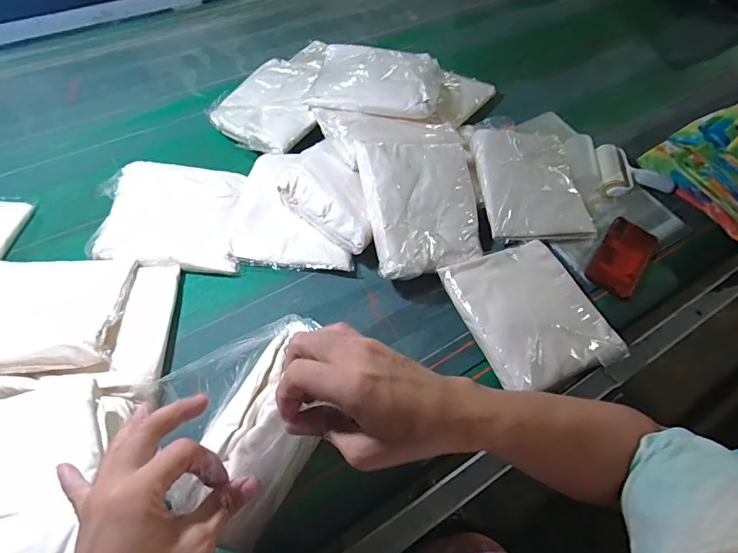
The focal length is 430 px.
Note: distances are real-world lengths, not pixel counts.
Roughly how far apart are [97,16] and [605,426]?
54.22 inches

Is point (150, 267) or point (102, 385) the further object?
point (150, 267)

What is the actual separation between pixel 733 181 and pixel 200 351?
96.1 cm

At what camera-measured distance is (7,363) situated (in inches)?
20.32

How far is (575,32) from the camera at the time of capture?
3.391 feet

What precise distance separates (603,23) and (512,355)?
0.892 m

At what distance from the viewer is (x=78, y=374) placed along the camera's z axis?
55.5 cm

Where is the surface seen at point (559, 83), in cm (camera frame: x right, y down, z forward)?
(46.0, -46.7, 104.6)

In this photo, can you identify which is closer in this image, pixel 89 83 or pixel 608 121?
pixel 89 83

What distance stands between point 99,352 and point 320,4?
1.059 m

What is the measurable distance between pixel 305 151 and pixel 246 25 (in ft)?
1.659

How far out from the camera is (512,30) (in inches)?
40.67

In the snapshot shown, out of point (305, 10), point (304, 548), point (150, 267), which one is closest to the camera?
point (304, 548)

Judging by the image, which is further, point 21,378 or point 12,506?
point 21,378

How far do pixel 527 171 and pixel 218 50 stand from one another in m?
0.746

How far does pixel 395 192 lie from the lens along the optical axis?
0.677 m

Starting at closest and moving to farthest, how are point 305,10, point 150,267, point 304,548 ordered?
point 304,548 < point 150,267 < point 305,10

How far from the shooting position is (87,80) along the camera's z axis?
36.83 inches

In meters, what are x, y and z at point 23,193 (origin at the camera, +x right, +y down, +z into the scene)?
(-0.601, -0.145, 0.754)

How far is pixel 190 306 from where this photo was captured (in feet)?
2.187

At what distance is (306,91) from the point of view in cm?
83.5

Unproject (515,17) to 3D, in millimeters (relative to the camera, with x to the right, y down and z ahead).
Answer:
(347, -614, 1025)

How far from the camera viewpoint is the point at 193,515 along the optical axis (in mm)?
265
